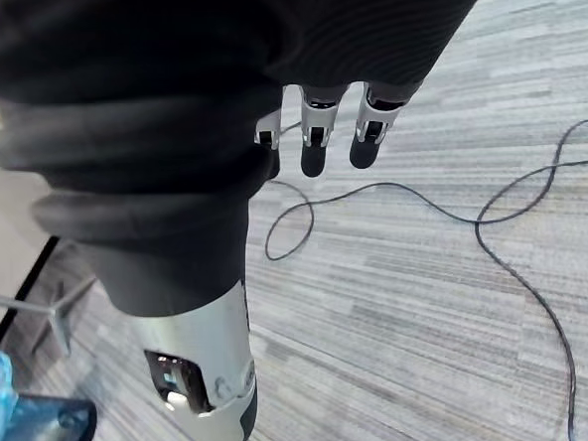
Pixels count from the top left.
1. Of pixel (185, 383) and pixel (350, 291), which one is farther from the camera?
pixel (350, 291)
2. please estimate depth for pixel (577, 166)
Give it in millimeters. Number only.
583
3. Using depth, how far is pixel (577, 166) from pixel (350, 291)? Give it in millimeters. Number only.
489
